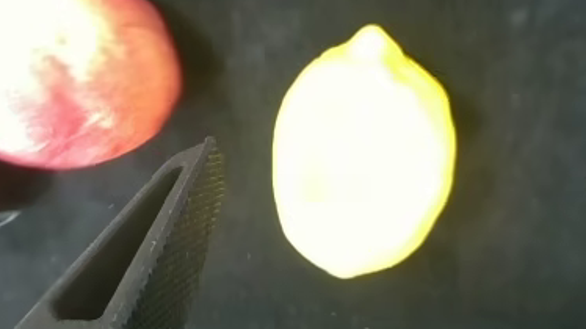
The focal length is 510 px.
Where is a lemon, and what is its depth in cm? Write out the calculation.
Position in the image: (364, 151)
Opposite edges: (287, 237), (436, 78)
Apparent span = sqrt((436 - 287)^2 + (237 - 78)^2) = 218 px
Real span: about 7.1 cm
Distance = focal length * real span / apparent span = 510 * 7.1 / 218 = 16.6 cm
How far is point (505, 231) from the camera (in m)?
0.212
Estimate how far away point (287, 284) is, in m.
0.235
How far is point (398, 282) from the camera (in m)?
0.227
